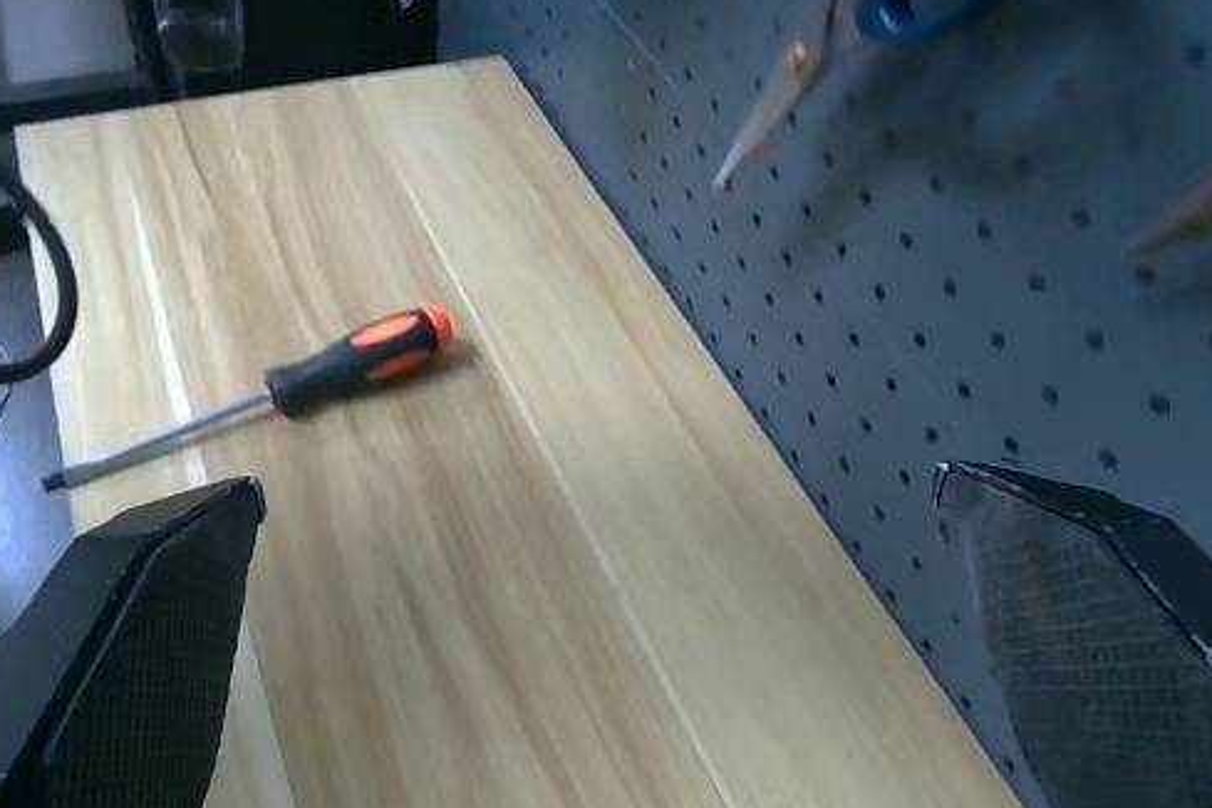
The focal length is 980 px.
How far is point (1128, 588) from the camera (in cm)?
7.4
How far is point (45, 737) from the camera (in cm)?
6.2
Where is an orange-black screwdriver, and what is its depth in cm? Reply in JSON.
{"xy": [395, 345], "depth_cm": 42.5}
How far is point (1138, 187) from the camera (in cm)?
24.2
